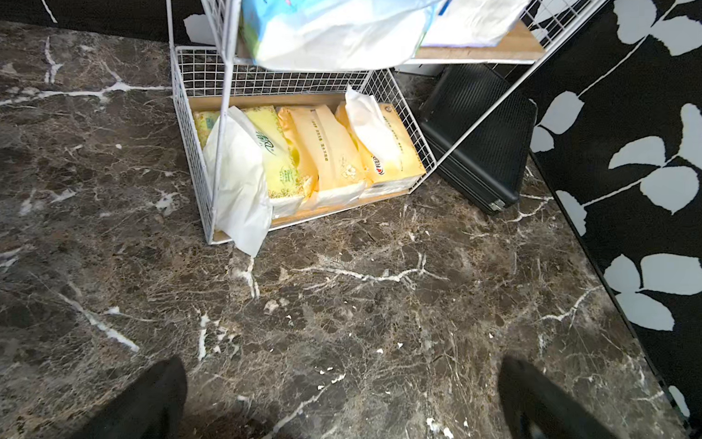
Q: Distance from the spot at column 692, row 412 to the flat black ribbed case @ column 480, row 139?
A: 59.7 centimeters
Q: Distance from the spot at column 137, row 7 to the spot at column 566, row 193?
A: 88.3 centimeters
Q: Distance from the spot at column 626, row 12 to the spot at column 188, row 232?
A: 85.1 centimeters
